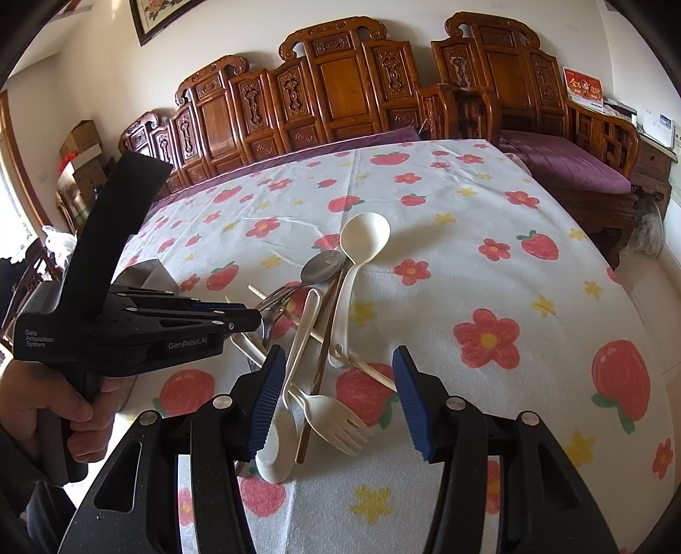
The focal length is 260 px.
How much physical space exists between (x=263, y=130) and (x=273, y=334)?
49.57 inches

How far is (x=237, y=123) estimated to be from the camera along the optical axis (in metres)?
1.105

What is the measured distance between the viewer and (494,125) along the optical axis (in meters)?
0.507

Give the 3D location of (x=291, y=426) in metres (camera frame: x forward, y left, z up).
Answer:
(0.147, 0.030, -0.088)

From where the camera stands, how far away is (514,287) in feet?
0.646

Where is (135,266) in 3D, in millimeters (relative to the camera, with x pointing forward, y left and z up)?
(313, 313, 32)

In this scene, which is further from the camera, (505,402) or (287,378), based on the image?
(287,378)

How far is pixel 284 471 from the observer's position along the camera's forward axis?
5.33 inches

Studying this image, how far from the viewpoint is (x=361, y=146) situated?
91.5 cm

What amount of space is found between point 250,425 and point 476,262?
0.236 metres

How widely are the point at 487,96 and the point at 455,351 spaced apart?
27.41 inches

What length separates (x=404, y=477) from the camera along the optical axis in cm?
12.3

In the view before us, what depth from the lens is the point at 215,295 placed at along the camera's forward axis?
0.290 metres

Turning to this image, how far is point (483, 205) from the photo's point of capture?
0.961 ft

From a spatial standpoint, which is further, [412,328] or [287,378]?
[412,328]

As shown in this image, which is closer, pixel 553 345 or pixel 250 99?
pixel 553 345

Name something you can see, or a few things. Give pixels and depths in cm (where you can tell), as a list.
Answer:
- purple cushion (570,164)
- white tablecloth (447,221): 28.5 cm

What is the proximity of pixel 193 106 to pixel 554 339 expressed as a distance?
1729mm
